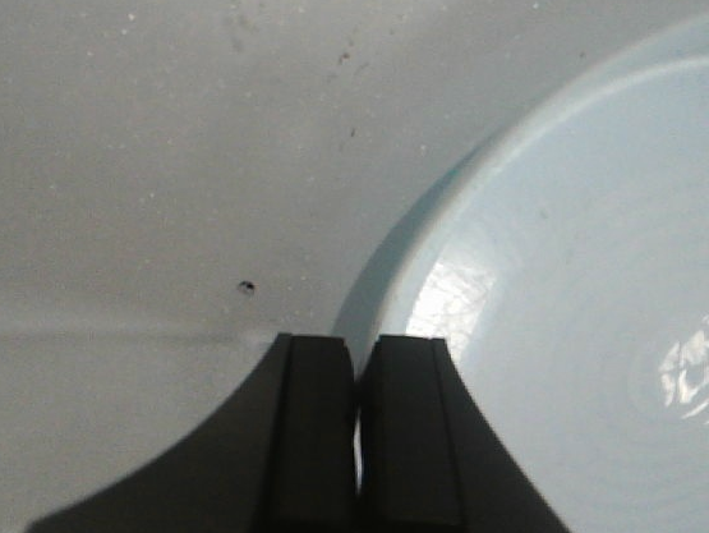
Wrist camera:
How distant is the spot at x=564, y=132 from the spot at x=271, y=42 (millimetres)? Answer: 66
The spot at x=307, y=205 further away than the spot at x=325, y=376? Return a boolean. Answer: True
Tell me the distance from the viewpoint to the spot at x=511, y=184. Give it in millimetres. Answer: 137
